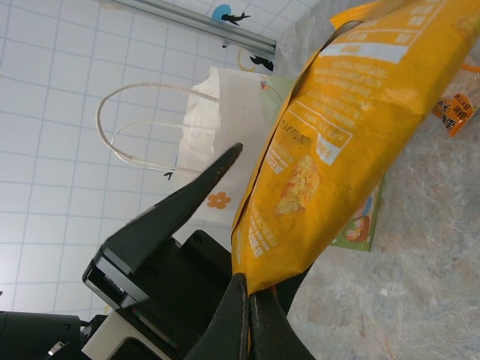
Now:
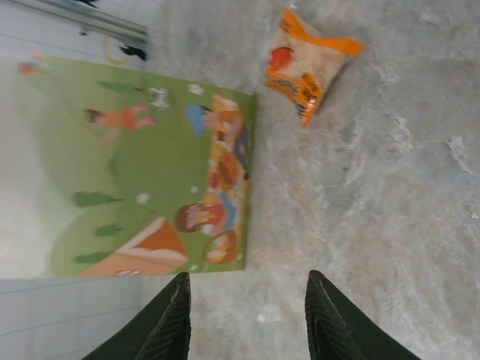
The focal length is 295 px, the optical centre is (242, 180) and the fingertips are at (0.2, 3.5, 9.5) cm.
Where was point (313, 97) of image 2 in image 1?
[464, 114]
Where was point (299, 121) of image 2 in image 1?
[444, 133]
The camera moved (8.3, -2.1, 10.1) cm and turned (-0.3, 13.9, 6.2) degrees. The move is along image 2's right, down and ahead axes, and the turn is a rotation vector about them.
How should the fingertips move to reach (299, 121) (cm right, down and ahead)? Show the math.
Match in image 1: (444, 133)
Lens distortion: small
With the camera's turn undone = (444, 133) rotated by (0.3, -13.9, -6.2) degrees = (347, 122)
Parallax in x = 347 - 299 = 48 px
Pixels from centre = 347 - 242 = 105 px
Depth = (focal length · move right - pixels from centre · move ahead) / parallax = (295 · 8.3 - 105 · 10.1) / 48 = (2448.5 - 1060.5) / 48 = 1388 / 48 = 28.9 cm
Right of the camera = (x - centre x) · depth / focal length = (299 - 242) · 28.9 / 295 = 5.6 cm
Down from the camera = (y - centre y) · depth / focal length = (121 - 180) · 28.9 / 295 = -5.8 cm
Offset = (right, down, depth) - fingertips = (5.6, -5.8, 28.9) - (0.2, 3.5, 9.5) = (5.4, -9.3, 19.4) cm
Between the fingers? no
